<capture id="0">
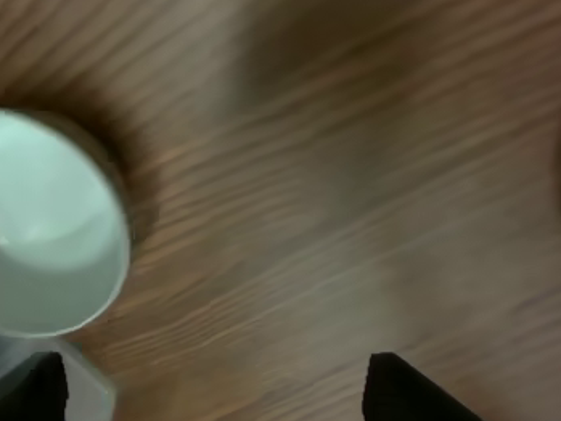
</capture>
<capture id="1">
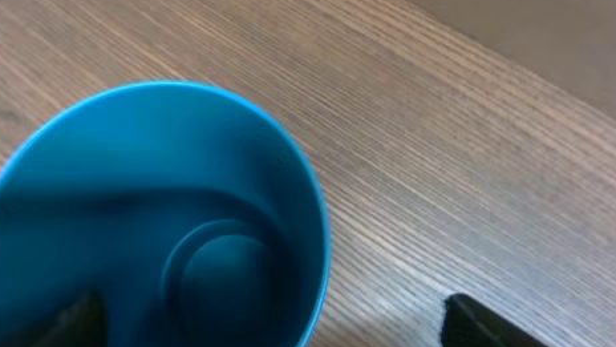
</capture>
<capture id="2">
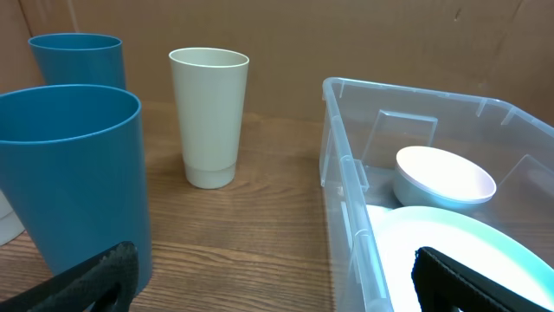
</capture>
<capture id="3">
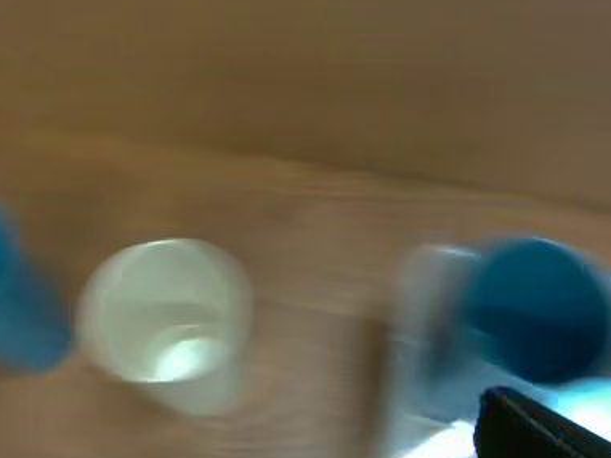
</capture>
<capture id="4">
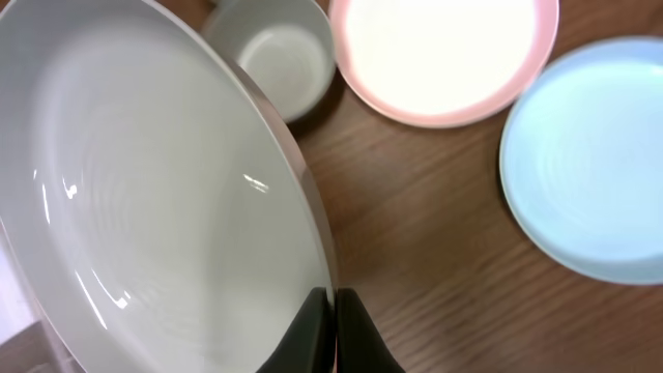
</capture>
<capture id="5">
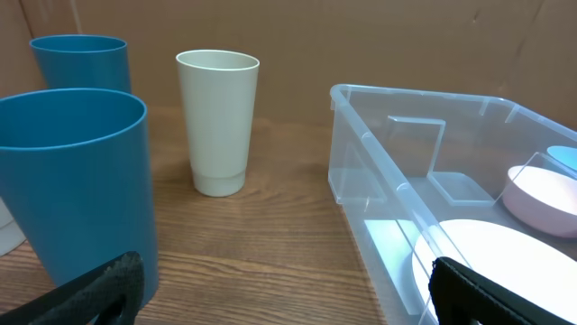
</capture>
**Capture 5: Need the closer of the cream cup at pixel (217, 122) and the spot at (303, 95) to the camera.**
The cream cup at pixel (217, 122).

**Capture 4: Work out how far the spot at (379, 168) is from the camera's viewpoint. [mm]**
300 mm.

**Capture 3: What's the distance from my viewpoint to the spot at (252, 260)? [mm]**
510 mm.

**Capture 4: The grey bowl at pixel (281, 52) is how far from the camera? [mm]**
319 mm.

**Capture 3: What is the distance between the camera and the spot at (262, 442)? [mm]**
429 mm.

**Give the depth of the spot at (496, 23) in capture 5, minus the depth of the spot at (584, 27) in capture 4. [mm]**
230 mm.

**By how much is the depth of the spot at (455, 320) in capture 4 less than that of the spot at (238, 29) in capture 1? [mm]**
43 mm.

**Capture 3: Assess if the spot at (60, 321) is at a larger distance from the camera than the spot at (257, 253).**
No.

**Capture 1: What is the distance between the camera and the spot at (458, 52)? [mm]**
325 mm.

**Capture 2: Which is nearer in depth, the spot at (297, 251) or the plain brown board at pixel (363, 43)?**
The spot at (297, 251).

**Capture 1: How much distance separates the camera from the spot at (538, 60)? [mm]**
306 mm.

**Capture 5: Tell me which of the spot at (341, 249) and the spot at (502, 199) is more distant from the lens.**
The spot at (502, 199).

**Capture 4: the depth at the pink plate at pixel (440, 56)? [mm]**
294 mm.

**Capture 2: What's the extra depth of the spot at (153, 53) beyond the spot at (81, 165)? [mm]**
412 mm.

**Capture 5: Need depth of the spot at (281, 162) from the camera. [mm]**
473 mm.

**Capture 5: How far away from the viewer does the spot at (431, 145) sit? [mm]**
441 mm.

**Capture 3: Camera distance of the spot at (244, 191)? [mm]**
550 mm.

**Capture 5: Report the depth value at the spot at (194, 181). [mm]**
384 mm.

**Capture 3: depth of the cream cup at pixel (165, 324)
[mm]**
426 mm.

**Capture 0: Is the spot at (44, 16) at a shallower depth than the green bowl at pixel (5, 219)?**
Yes.

